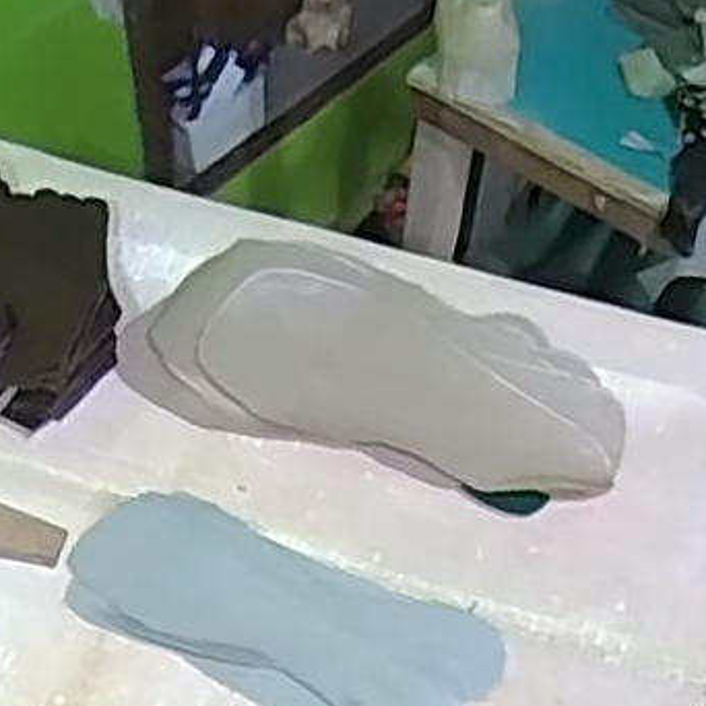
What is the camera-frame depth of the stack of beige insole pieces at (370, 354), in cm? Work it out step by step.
Edges: (124, 328), (624, 453)
True size across the view ≈ 33.0 cm
Apparent size = √((624 − 124)² + (453 − 328)²) = 515 px
Focal length ≈ 1280 px
Distance = focal length × true size ÷ apparent size = 1280 × 33.0 ÷ 515 = 82.0 cm
